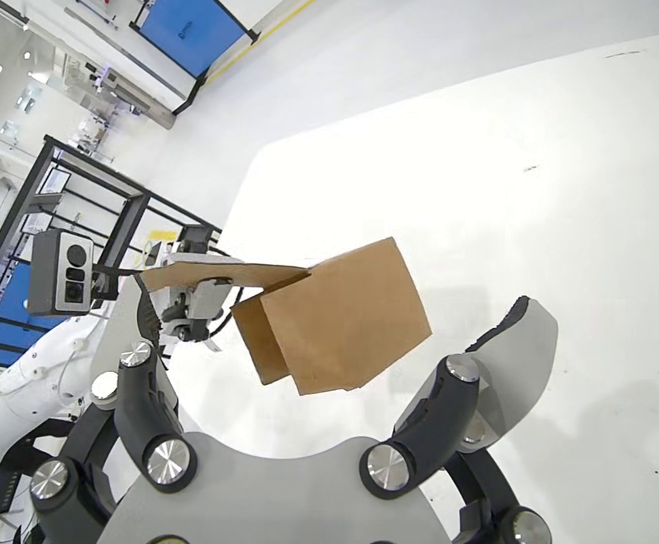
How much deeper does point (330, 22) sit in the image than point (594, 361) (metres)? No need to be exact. roughly 1.9 m
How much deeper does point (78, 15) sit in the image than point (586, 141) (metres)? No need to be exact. roughly 2.1 m
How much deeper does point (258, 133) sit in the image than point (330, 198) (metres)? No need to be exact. roughly 1.8 m
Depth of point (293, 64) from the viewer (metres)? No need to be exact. roughly 2.3 m
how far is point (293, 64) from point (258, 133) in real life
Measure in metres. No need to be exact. roughly 0.7 m
